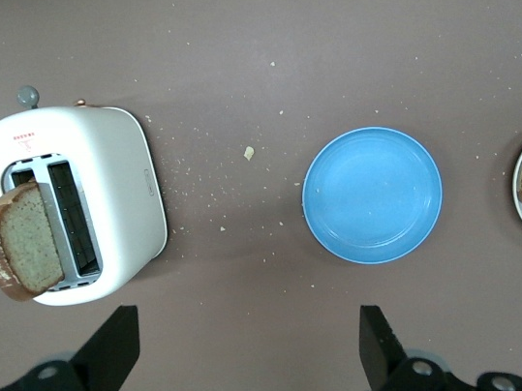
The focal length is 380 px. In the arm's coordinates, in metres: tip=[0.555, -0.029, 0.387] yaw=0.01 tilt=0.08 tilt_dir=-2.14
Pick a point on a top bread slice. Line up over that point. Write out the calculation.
Top bread slice: at (14, 230)
Going straight down, the gripper lands at: (279, 172)
Gap right in the picture ≈ -0.245 m
Gap up in the picture ≈ -0.020 m
Picture right, in the arm's axes = (cos(yaw), sin(yaw)) = (cos(0.01), sin(0.01)) = (1.000, 0.010)
Picture up, in the arm's axes = (-sin(yaw), cos(yaw)) = (-0.010, 1.000)
Move = gap right × picture right + gap up × picture up = -0.245 × (1.000, 0.010) + (-0.020) × (-0.010, 1.000) = (-0.245, -0.022) m
Goal = tip + move = (0.555, -0.029) + (-0.245, -0.022) = (0.310, -0.051) m
Distance to move = √((-0.245)² + (-0.022)²) = 0.246 m
Lined up before the move (within 0.02 m)? 0.246 ≥ 0.02, so no
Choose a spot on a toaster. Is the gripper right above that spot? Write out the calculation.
Toaster: at (84, 153)
Going straight down, the gripper lands at: (279, 172)
Gap right in the picture ≈ -0.201 m
Gap up in the picture ≈ 0.048 m
Picture right, in the arm's axes = (cos(yaw), sin(yaw)) = (cos(0.01), sin(0.01)) = (1.000, 0.010)
Picture up, in the arm's axes = (-sin(yaw), cos(yaw)) = (-0.010, 1.000)
Move = gap right × picture right + gap up × picture up = -0.201 × (1.000, 0.010) + 0.048 × (-0.010, 1.000) = (-0.201, 0.046) m
Goal = tip + move = (0.555, -0.029) + (-0.201, 0.046) = (0.354, 0.017) m
Distance to move = √((-0.201)² + 0.046²) = 0.206 m
Lined up (within 0.02 m)? 0.206 ≥ 0.02, so no
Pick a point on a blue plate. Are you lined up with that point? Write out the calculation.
Blue plate: at (373, 194)
Going straight down, the gripper lands at: (279, 172)
Gap right in the picture ≈ 0.139 m
Gap up in the picture ≈ -0.033 m
Picture right, in the arm's axes = (cos(yaw), sin(yaw)) = (cos(0.01), sin(0.01)) = (1.000, 0.010)
Picture up, in the arm's axes = (-sin(yaw), cos(yaw)) = (-0.010, 1.000)
Move = gap right × picture right + gap up × picture up = 0.139 × (1.000, 0.010) + (-0.033) × (-0.010, 1.000) = (0.139, -0.032) m
Goal = tip + move = (0.555, -0.029) + (0.139, -0.032) = (0.694, -0.061) m
Distance to move = √(0.139² + (-0.032)²) = 0.143 m
Lined up (within 0.02 m)? 0.143 ≥ 0.02, so no
